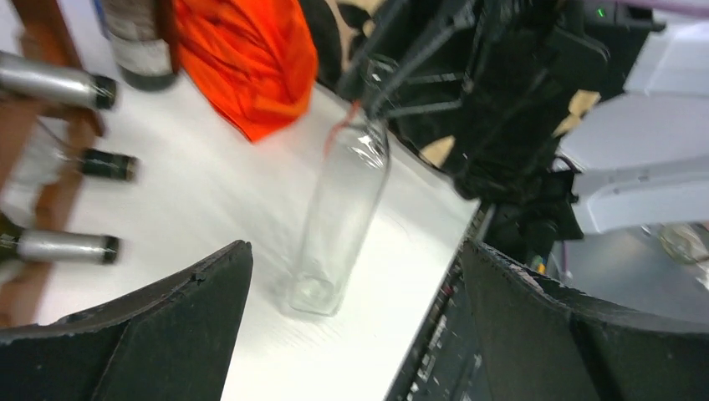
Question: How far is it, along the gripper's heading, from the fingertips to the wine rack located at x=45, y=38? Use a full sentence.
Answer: Projected onto the approach axis, the distance from the fingertips to the wine rack located at x=45, y=38 comes to 0.217 m.

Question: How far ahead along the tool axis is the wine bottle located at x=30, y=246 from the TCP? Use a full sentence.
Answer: To be level with the wine bottle located at x=30, y=246, the gripper must still advance 0.087 m.

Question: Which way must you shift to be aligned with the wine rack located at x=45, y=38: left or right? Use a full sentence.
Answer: In this image, the wine rack located at x=45, y=38 sits on the gripper's left.

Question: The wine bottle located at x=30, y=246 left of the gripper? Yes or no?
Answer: yes

